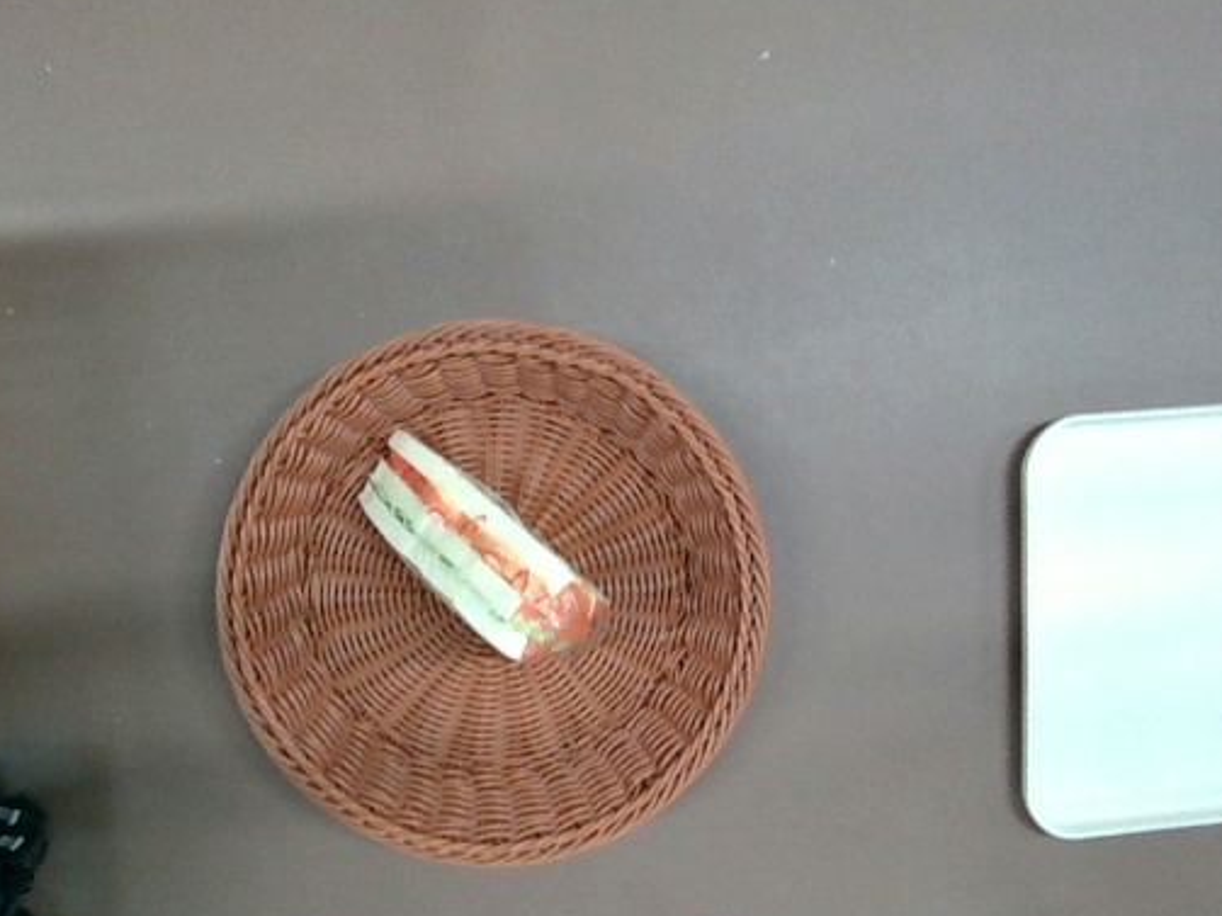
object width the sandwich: 5 cm.
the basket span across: 29 cm.
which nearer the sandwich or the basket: The sandwich.
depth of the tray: 59 cm.
